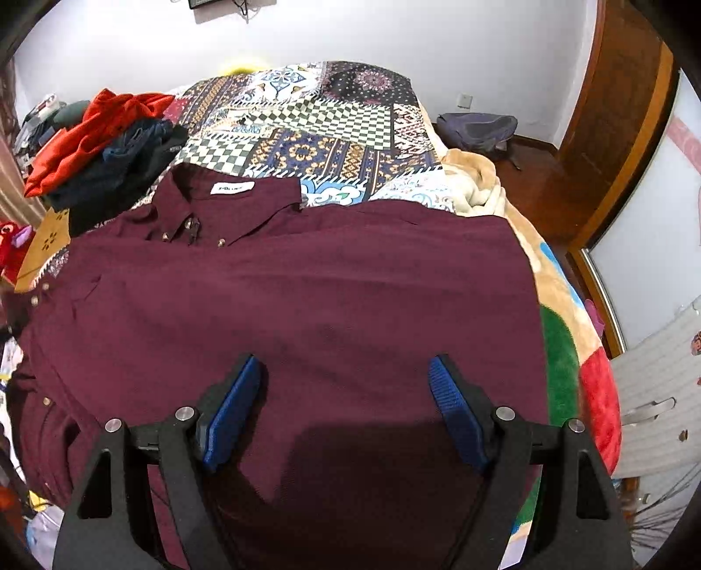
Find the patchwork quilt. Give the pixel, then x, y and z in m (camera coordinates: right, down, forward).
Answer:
(315,127), at (-0.049, -0.303, 0.432)

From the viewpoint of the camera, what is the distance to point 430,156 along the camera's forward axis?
1.070 feet

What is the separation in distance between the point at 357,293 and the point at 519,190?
145.4 cm

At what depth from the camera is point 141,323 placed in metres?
0.14

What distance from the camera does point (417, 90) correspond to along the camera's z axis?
1173mm

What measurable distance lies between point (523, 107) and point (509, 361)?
1.96 m

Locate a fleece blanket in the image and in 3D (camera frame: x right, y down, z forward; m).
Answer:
[565,351], at (0.173, 0.046, 0.153)

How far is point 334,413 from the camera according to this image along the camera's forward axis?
0.11 meters

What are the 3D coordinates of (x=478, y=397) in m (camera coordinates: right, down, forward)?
(0.047, 0.036, 0.080)

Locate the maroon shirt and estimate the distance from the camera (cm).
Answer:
(306, 298), 14.6 cm

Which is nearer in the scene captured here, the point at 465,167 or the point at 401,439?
the point at 401,439

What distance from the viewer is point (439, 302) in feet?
0.46

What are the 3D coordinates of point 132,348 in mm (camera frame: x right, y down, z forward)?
(-133, 36, 131)

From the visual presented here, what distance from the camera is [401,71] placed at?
1.07 metres

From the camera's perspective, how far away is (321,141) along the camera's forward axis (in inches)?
15.18

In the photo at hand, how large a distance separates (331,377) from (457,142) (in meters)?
1.43

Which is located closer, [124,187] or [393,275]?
[393,275]

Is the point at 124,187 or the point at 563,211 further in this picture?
the point at 563,211

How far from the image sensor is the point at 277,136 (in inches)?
14.47

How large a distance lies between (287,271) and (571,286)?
29.7cm
